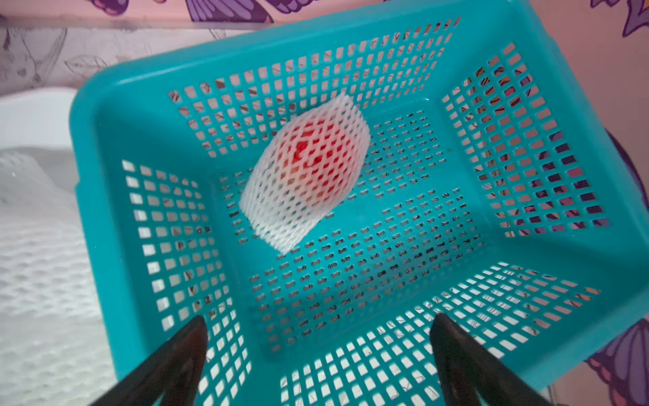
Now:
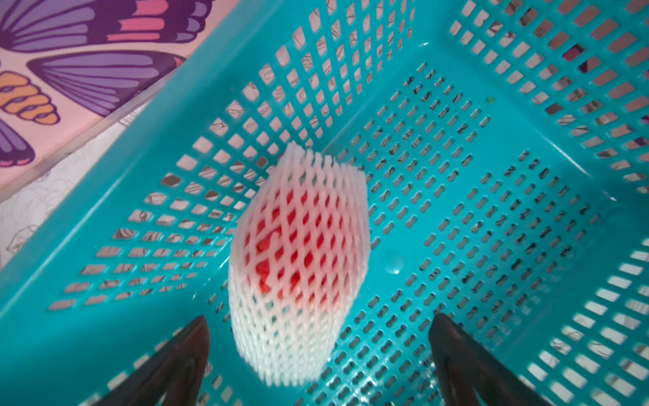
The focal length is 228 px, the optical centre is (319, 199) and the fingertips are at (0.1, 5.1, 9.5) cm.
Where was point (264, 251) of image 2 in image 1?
[307, 136]
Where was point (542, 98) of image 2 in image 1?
[480, 168]
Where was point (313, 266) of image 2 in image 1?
[330, 159]
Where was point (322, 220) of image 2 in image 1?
[344, 139]
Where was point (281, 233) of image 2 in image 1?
[321, 132]
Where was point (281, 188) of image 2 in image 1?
[328, 112]
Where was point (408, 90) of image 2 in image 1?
[407, 120]
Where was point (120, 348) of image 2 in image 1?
[168, 158]
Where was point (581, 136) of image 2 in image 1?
[492, 199]
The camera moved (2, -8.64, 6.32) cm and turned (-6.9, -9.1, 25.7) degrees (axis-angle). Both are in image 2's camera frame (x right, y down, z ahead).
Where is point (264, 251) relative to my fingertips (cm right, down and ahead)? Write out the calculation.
Same point in image 1: (307, 136)
Lens distortion: small
Corrected for the turn = (307, 136) rotated by (6.9, 9.1, -25.7) degrees = (309, 111)
Parallax in y = 111 - 251 = -140 px
Pixels from centre = 111 - 199 = -88 px
Depth = (focal length * move down - pixels from centre * move ahead) / parallax = (228 * (-8.64) - (-88) * 6.32) / (-140) = (-1969.92 - (-556.16)) / (-140) = -1413.76 / (-140) = 10.1 cm
Right of the camera ≈ -2.4 cm
Down from the camera ≈ 2.1 cm
Offset = (right, down, depth) - fingertips = (-2.4, 2.1, 10.1) - (0.1, 5.1, 9.5) = (-2.5, -3.0, 0.6) cm
Is that point where the fingertips would close? no
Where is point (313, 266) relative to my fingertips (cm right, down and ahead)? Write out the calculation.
Same point in image 1: (330, 159)
Lens distortion: small
Corrected for the turn = (330, 159) rotated by (6.9, 9.1, -25.7) degrees = (341, 121)
Parallax in y = 121 - 266 = -145 px
Pixels from centre = 121 - 199 = -78 px
Depth = (focal length * move down - pixels from centre * move ahead) / parallax = (228 * (-8.64) - (-78) * 6.32) / (-145) = (-1969.92 - (-492.96)) / (-145) = -1476.96 / (-145) = 10.2 cm
Right of the camera ≈ -0.3 cm
Down from the camera ≈ 2.8 cm
Offset = (right, down, depth) - fingertips = (-0.3, 2.8, 10.2) - (0.1, 5.1, 9.5) = (-0.4, -2.3, 0.7) cm
Is that point where the fingertips would close? no
